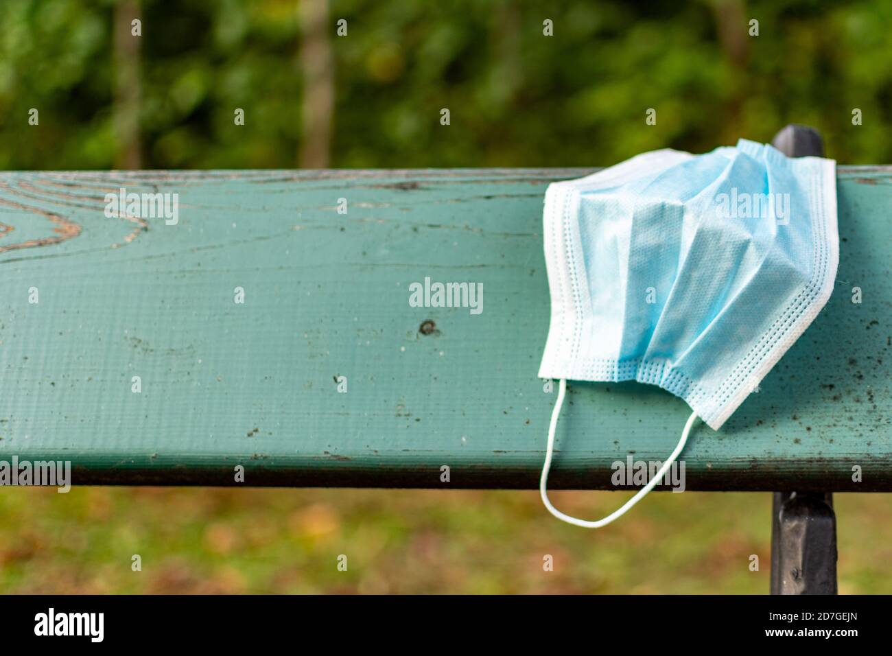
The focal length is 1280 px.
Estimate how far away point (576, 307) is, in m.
0.673
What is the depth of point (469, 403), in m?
0.661
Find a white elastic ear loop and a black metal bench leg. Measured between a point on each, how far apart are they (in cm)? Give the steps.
White elastic ear loop: at (624, 505), depth ≈ 65.1 cm
Black metal bench leg: at (803, 510), depth ≈ 67.5 cm
Offset across the image ≈ 9.8 cm
Depth offset = 67.5 - 65.1 = 2.4 cm
Total distance = sqrt(offset across the image^2 + depth offset^2) = sqrt(9.8^2 + 2.4^2) = 10.1 cm
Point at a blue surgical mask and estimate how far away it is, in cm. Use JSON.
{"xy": [686, 276], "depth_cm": 64.7}
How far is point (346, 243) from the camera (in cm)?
71.0
